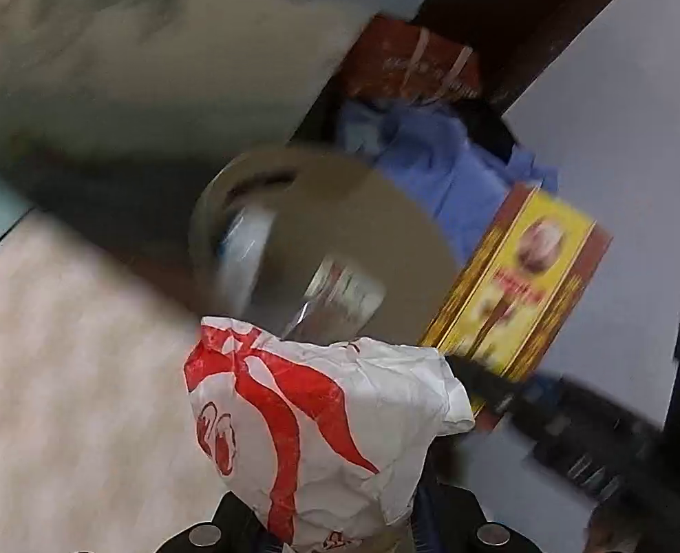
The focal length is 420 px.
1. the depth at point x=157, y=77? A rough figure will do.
about 267 millimetres
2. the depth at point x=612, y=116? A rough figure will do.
about 672 millimetres
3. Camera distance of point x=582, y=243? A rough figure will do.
about 178 millimetres
